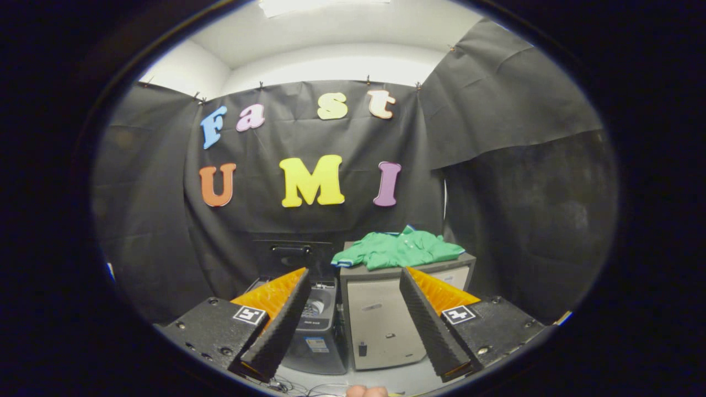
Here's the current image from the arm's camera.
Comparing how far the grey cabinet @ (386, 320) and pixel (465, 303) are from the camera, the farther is the grey cabinet @ (386, 320).
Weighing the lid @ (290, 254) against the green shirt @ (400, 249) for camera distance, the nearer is the green shirt.
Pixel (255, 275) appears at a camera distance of 96.4 cm.
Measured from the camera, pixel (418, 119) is 101.5 cm away.
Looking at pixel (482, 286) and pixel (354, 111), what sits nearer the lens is pixel (482, 286).
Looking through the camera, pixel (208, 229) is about 89.7 cm away.
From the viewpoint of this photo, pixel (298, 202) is 96.3 cm away.
